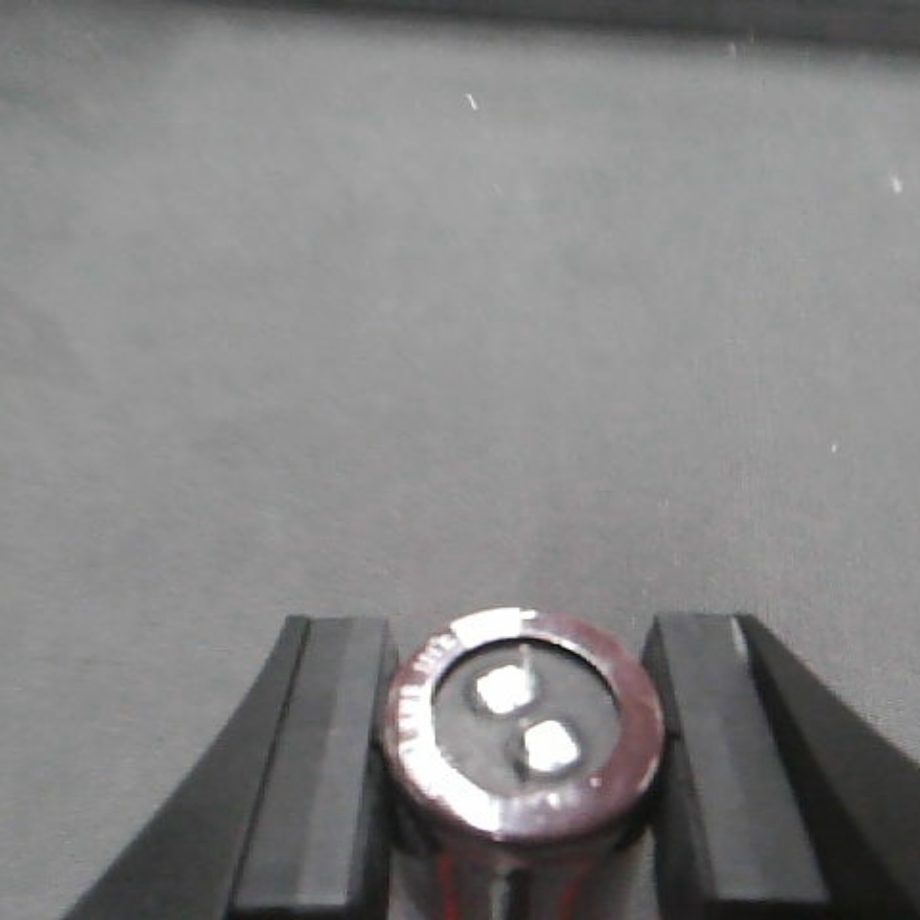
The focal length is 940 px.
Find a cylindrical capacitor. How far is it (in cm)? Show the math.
Position in the image: (522, 719)
Endpoints: (390, 763), (658, 763)
Size in pixels = 658 − 390 = 268 px
True size ≈ 2.5 cm
Depth = focal length × true size / size in pixels = 940 × 2.5 / 268 = 8.8 cm
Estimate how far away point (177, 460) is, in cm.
49.4
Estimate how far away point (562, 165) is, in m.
0.674
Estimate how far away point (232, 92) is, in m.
0.719
